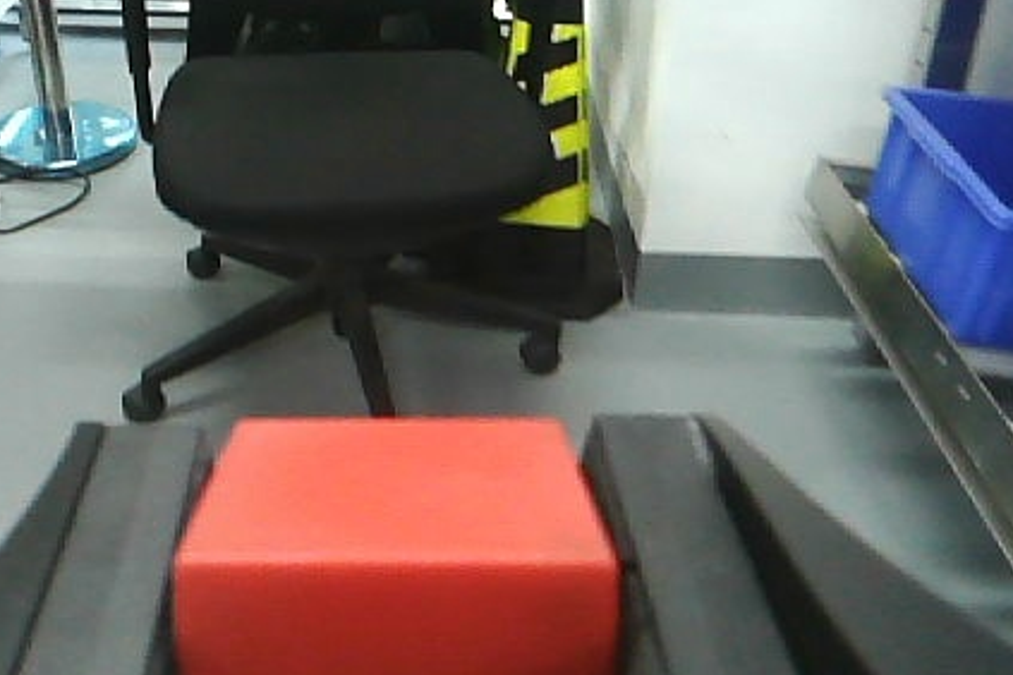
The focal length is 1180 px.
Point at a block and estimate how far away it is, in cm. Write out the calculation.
Position in the image: (396, 585)
Edges: (176, 604), (619, 604)
Size in the image = 619 - 176 = 443 px
Actual size ~ 3.2 cm
Distance = focal length * actual size / size in the image = 1180 * 3.2 / 443 = 8.5 cm
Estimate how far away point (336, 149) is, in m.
1.42
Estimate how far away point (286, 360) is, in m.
1.76
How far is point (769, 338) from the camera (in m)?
1.81
